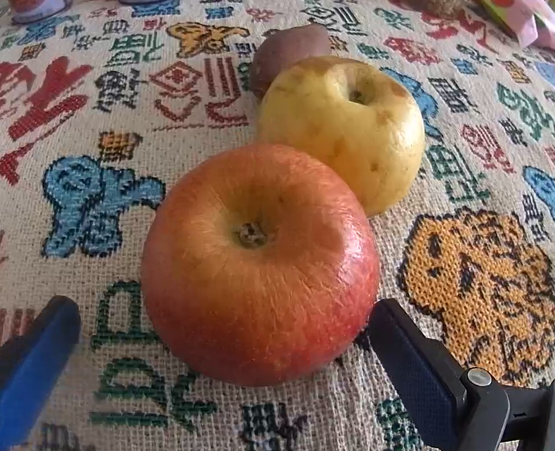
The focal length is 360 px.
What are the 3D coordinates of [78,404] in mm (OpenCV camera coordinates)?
(-64, 62, 95)

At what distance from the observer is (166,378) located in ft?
0.35

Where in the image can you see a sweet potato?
(287, 50)

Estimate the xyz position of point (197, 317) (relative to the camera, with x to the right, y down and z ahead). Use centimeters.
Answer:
(-1.7, 2.0, 7.4)

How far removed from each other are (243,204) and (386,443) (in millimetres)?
93

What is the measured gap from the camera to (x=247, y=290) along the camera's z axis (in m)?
0.07

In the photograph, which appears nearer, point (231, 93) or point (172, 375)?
point (172, 375)

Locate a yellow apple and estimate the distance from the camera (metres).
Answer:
(342, 131), 0.110 metres

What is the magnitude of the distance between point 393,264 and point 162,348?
3.65 inches

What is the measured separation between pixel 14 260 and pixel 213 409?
10.0 centimetres

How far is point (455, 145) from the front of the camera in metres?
0.18

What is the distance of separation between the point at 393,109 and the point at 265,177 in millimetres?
62

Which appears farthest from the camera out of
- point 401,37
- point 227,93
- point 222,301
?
point 401,37

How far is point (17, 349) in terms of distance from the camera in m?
0.07

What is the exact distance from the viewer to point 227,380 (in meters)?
0.08

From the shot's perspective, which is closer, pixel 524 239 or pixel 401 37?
pixel 524 239

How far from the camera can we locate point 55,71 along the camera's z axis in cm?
19.0

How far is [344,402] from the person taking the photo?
4.24 inches

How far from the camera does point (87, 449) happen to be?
88 mm

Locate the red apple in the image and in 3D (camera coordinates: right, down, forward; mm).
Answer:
[259, 261], at (-4, 8, 75)
